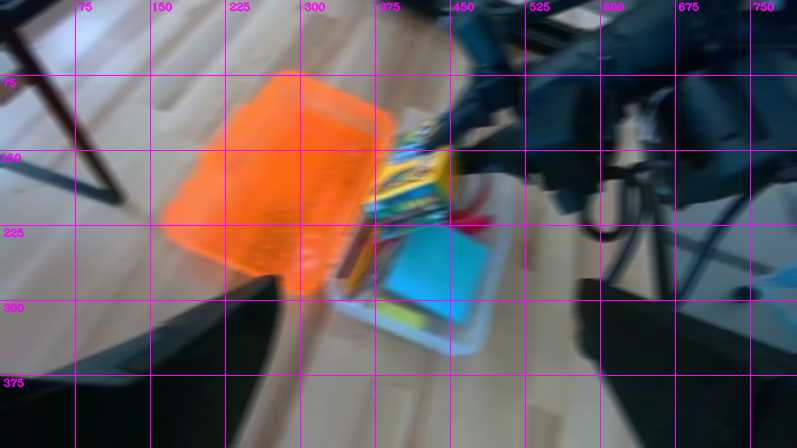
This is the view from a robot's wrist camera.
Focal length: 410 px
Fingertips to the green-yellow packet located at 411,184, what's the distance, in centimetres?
Something like 20.4 centimetres.

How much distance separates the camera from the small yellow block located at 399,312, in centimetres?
It's roughly 34.6 centimetres from the lens.

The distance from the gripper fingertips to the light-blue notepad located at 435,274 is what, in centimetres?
The gap is 24.7 centimetres.

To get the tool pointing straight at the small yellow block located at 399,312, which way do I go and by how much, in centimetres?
1.3 centimetres left and 13.1 centimetres down should do it.

